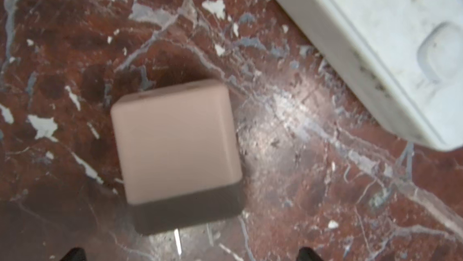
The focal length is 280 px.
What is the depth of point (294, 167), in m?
0.125
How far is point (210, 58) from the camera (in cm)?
11.3
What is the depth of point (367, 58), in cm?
8.9
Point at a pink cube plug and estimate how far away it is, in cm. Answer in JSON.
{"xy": [174, 151], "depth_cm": 9.1}
